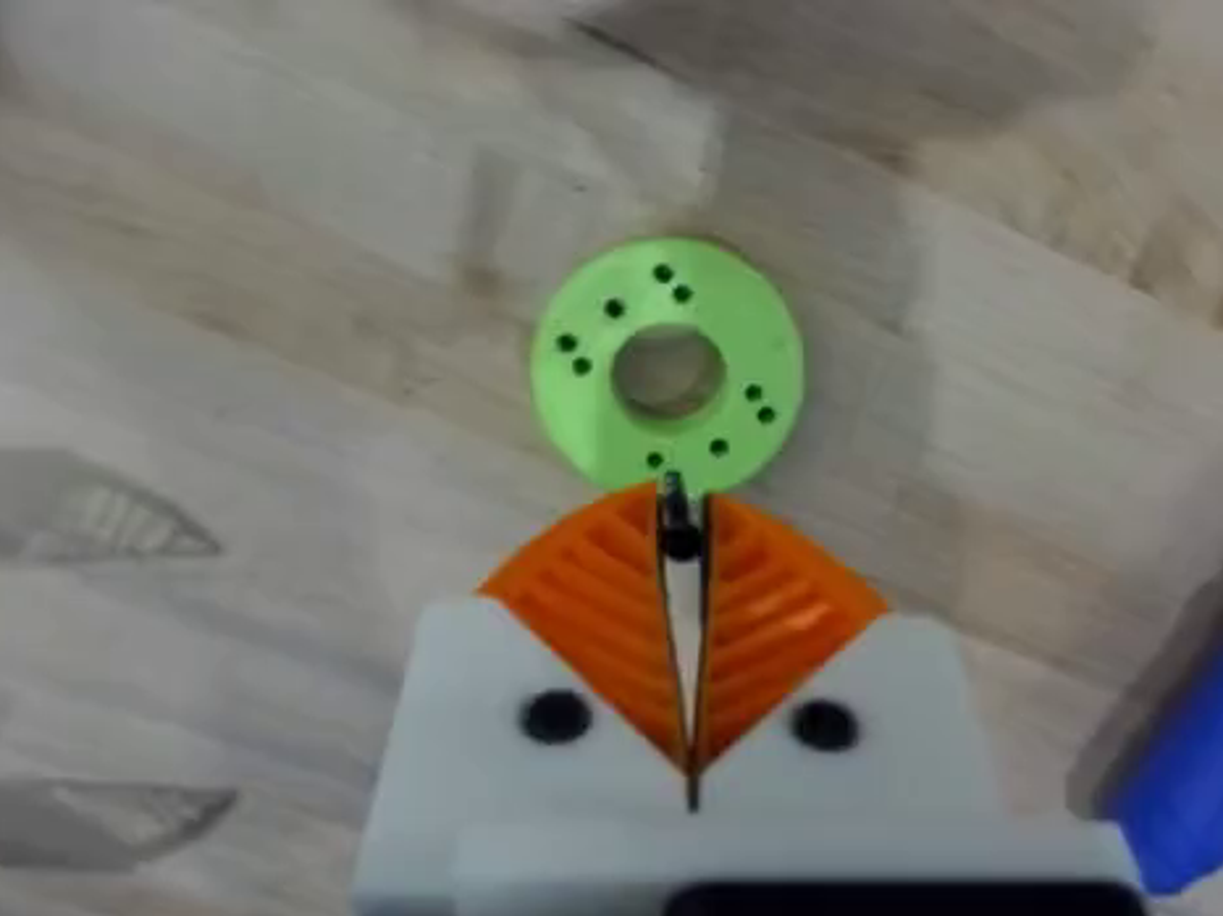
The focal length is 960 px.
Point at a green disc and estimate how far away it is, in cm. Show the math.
Location: (665, 284)
Opposite edges: (531, 366), (801, 366)
Size in the image = 801 - 531 = 270 px
Real size ≈ 8.7 cm
Depth = focal length * real size / size in the image = 960 * 8.7 / 270 = 30.9 cm
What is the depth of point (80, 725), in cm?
37.3
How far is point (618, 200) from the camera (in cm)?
30.9
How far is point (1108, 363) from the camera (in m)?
0.33
